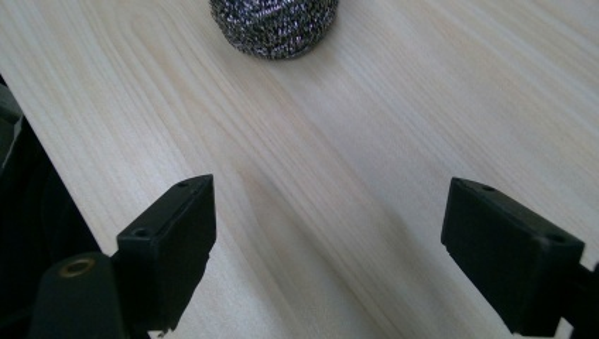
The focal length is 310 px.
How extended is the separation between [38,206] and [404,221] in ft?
0.909

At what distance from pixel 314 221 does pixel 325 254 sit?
1.4 centimetres

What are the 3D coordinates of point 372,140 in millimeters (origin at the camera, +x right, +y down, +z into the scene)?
(32, -13, 135)

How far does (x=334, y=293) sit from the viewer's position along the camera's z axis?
0.122 m

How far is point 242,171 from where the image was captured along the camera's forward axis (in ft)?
0.443

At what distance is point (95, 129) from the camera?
0.145m

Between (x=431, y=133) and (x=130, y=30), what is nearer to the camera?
(x=431, y=133)

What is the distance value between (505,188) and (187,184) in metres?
0.124

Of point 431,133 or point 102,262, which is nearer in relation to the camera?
point 102,262

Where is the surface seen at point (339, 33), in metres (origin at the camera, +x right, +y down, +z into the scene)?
(0.020, -0.066, 0.147)

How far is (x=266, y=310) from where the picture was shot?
12.2 centimetres

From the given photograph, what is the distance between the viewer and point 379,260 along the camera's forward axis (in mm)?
123

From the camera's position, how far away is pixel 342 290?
12.2 cm

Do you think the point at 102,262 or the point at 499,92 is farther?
the point at 499,92

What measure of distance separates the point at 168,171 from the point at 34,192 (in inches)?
7.54

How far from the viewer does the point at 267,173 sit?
13.4 cm

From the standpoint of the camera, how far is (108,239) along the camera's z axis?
0.132 meters

